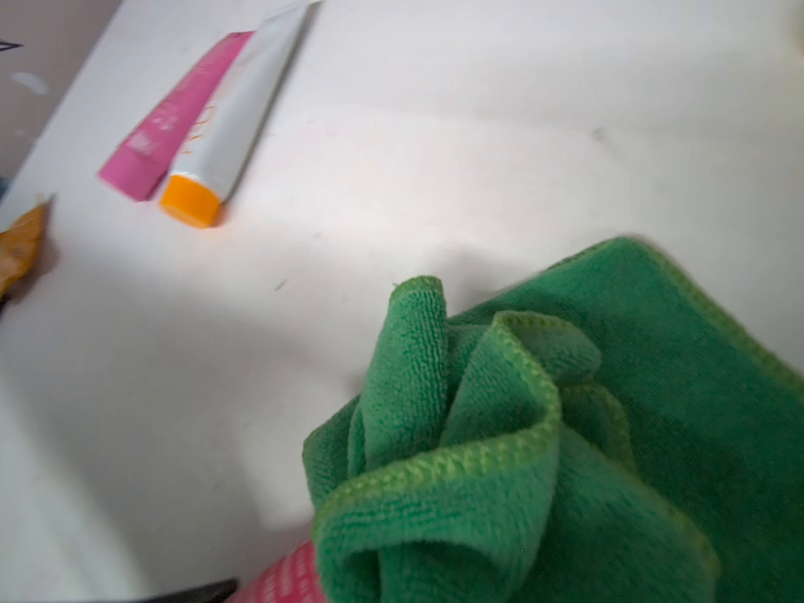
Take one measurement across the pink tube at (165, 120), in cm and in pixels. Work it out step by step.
Real size ≈ 11.2 cm
Edge pixels: (120, 191), (213, 46)
Apparent size = √((213 - 120)² + (191 - 46)²) = 172 px
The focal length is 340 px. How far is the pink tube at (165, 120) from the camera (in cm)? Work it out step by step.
Distance = focal length · real size / apparent size = 340 · 11.2 / 172 = 22.1 cm
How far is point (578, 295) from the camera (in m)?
0.10
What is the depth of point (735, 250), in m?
0.09
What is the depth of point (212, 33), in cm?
26.4
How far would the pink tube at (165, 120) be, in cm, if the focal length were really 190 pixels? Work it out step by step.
Distance = focal length · real size / apparent size = 190 · 11.2 / 172 = 12.4 cm
